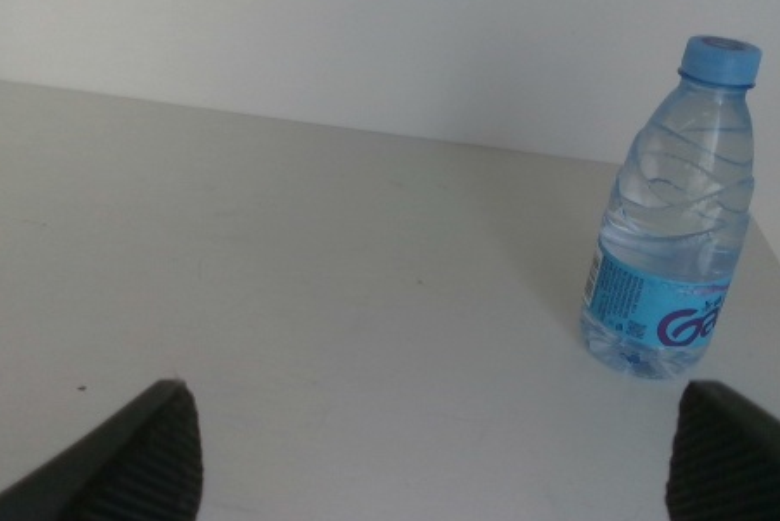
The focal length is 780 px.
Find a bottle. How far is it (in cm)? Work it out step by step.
Location: (682, 191)
Endpoints: (630, 373), (730, 40)
Span in pixels = √((730 - 630)² + (373 - 40)²) = 348 px
True span ≈ 16.2 cm
Distance = focal length × true span / span in pixels = 780 × 16.2 / 348 = 36.3 cm
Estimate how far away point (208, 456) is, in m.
0.319
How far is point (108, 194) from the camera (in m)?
0.514
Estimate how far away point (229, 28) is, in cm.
62.1
